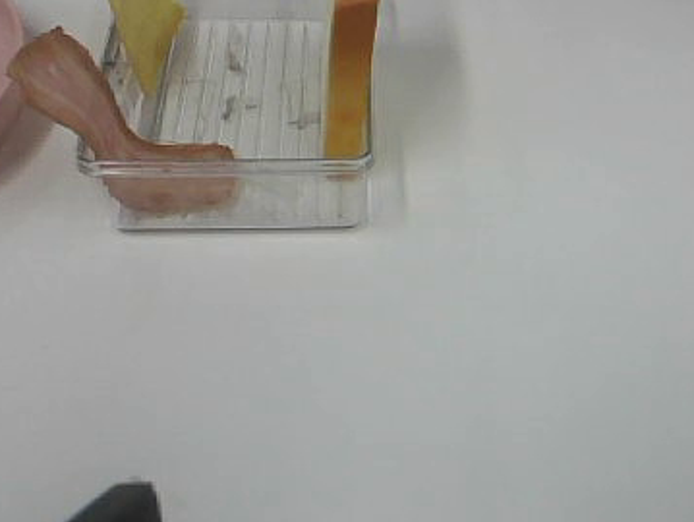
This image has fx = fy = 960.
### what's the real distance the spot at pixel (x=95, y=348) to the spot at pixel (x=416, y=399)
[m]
0.141 m.

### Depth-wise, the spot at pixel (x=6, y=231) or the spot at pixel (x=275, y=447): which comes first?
The spot at pixel (x=275, y=447).

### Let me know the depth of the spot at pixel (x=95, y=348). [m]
0.431 m.

